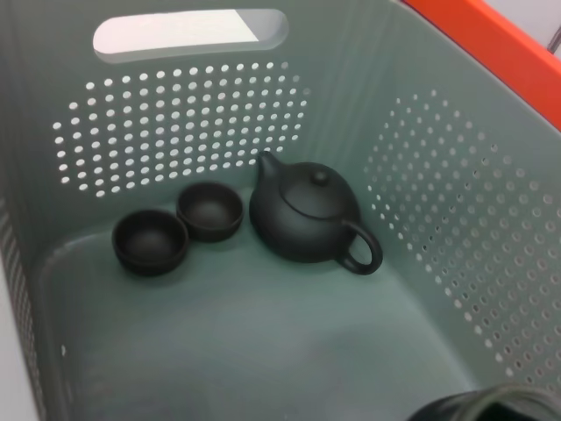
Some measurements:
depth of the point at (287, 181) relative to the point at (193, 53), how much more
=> around 2.4in
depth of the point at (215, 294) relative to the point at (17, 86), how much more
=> around 3.6in
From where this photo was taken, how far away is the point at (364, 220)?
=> around 16.6in
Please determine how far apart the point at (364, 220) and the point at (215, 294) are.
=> around 5.4in
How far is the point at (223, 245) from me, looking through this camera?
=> around 15.1in
